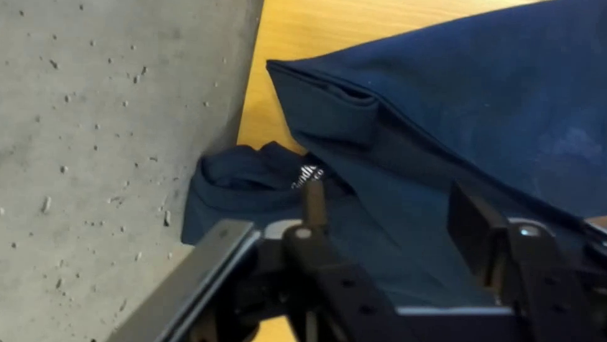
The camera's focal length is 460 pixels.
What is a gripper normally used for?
It is used for grasping and moving objects.
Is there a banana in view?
No, there isn't one.
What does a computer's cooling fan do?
It moves air to carry heat away from the computer's components.
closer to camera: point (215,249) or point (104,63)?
Point (215,249).
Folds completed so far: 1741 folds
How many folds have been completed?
1741 folds
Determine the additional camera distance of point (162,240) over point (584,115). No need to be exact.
2 inches.
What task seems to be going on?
A robot or hand-held gripper seems to be handling or folding fabric on a table.
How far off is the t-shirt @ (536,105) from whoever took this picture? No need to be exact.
9 inches.
